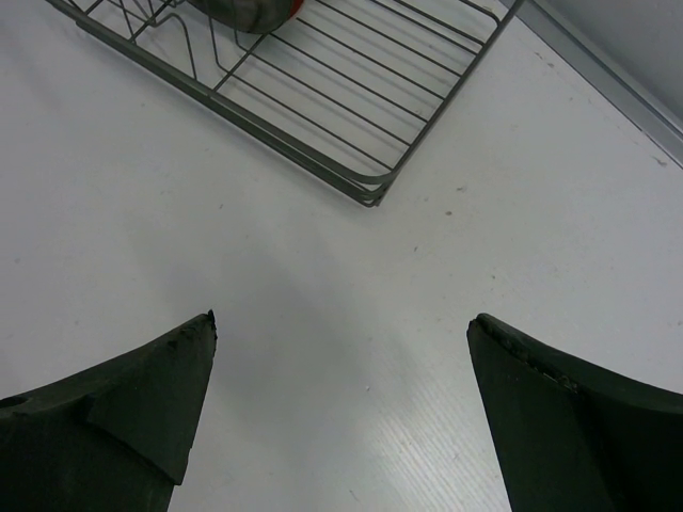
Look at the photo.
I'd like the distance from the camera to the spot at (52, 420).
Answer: Its depth is about 2.6 in.
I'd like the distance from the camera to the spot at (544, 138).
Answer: Its depth is about 15.7 in.
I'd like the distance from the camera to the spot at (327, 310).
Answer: Its depth is about 14.4 in.
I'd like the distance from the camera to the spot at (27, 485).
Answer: Its depth is about 2.5 in.
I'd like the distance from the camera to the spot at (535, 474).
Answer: Its depth is about 3.8 in.
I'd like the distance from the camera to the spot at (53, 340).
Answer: Its depth is about 14.4 in.
